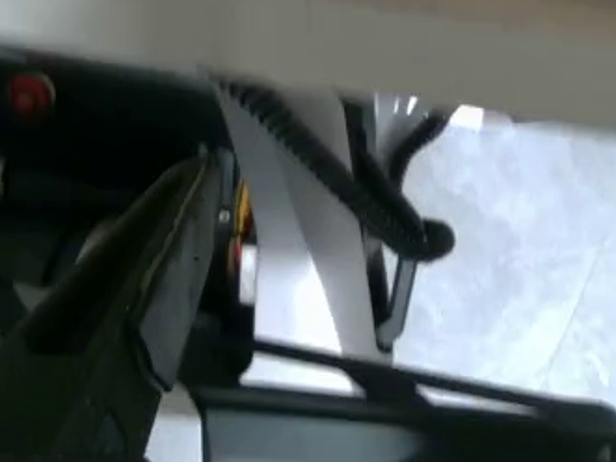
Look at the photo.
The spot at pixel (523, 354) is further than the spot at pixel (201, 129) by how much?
about 0.508m
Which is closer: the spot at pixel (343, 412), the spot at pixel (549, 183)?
the spot at pixel (343, 412)
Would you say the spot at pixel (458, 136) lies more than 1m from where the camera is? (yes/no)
no
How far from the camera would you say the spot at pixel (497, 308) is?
about 0.913m
